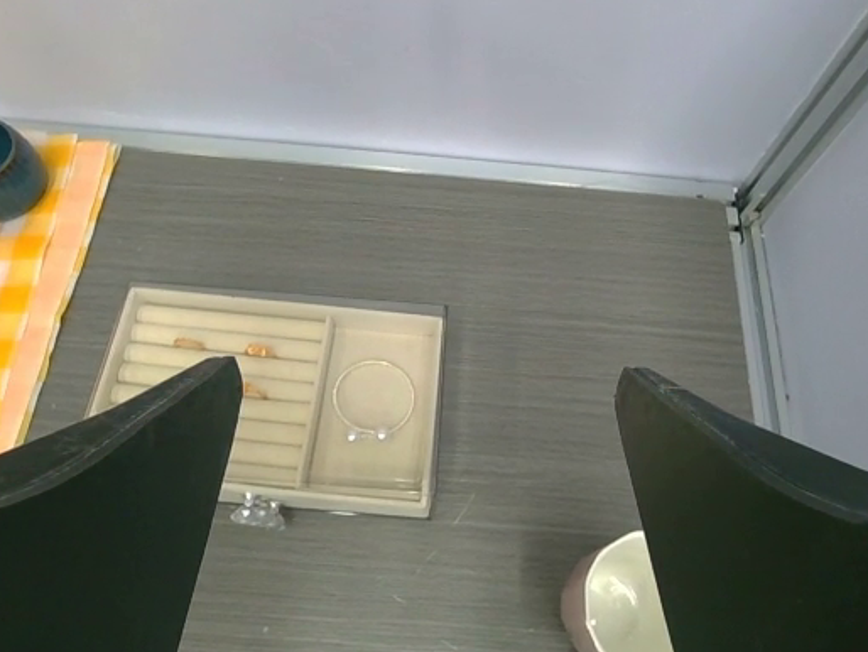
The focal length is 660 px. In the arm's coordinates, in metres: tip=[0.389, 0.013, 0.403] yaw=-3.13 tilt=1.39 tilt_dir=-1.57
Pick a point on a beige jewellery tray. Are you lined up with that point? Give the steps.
Beige jewellery tray: pixel (308, 451)
Spot straight below the gripper: (417, 580)
Error right in the picture ≈ -0.074 m
Error up in the picture ≈ 0.069 m
Picture right, in the arm's axes = (cos(yaw), sin(yaw)) = (cos(-3.13), sin(-3.13)) = (-1.000, -0.012)
Picture up, in the arm's axes = (-sin(yaw), cos(yaw)) = (0.012, -1.000)
Move = error right × picture right + error up × picture up = -0.074 × (-1.000, -0.012) + 0.069 × (0.012, -1.000) = (0.075, -0.068) m
New position = tip + move = (0.389, 0.013) + (0.075, -0.068) = (0.464, -0.055) m
Distance to move = √(0.075² + (-0.068)²) = 0.101 m
Lined up (within 0.02 m)? 0.101 ≥ 0.02, so no
